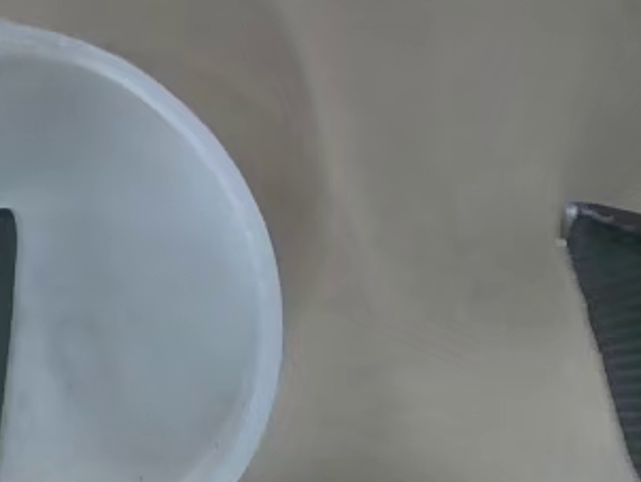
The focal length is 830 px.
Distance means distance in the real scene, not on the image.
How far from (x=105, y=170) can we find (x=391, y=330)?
0.134ft

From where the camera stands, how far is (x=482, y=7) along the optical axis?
101 millimetres

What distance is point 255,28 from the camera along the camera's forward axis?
9.9 centimetres

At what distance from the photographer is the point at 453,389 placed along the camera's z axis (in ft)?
0.359

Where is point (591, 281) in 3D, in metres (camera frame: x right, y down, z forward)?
(0.031, 0.004, 0.101)

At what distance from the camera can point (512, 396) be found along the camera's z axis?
110 mm

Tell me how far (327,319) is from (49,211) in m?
0.037

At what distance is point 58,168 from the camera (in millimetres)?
97

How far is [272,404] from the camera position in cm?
10.6

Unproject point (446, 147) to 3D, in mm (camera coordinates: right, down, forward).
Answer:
(15, -12, 104)

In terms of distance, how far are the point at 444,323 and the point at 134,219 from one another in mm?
41

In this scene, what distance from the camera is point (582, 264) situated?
0.106m

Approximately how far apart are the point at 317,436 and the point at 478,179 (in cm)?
3.8

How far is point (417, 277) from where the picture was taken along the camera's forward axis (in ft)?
0.349

